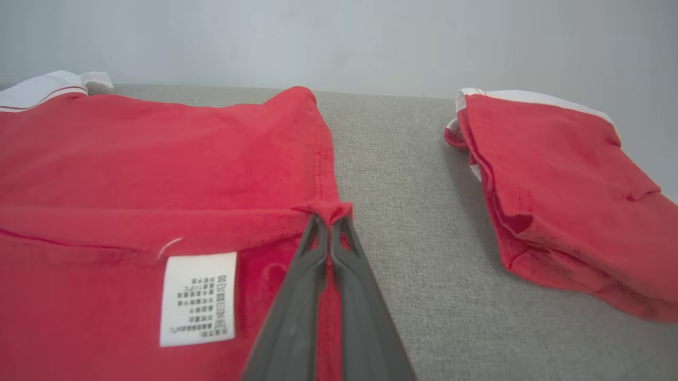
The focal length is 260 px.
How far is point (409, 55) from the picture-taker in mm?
412

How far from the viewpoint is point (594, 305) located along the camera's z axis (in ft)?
0.484

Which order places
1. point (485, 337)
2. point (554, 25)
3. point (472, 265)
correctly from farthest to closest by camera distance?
point (554, 25) > point (472, 265) > point (485, 337)

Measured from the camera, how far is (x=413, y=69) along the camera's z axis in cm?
42.6

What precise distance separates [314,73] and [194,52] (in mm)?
206

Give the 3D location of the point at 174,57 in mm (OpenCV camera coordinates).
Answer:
(-287, -263, 437)

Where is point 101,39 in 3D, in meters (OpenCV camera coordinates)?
(-0.408, -0.292, 0.419)

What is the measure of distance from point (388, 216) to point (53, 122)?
0.307 metres

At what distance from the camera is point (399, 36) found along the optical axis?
395 millimetres

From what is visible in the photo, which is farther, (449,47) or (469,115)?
(449,47)

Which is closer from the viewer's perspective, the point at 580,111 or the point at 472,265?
the point at 472,265

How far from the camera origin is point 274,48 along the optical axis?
0.419m

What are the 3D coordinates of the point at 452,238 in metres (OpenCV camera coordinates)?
(0.075, 0.019, 0.172)

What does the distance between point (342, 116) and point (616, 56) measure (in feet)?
1.546

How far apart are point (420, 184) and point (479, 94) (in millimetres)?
84

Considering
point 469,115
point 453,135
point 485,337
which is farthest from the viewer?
point 453,135

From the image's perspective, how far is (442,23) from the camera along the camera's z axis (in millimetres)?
378

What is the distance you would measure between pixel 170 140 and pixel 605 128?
35.0 centimetres

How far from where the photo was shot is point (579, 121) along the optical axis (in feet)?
0.629

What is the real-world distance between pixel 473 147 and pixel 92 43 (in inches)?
24.69

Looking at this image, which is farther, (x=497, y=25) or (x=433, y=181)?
(x=497, y=25)

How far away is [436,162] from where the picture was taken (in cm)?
22.4

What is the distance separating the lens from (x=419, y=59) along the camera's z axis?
1.361 ft
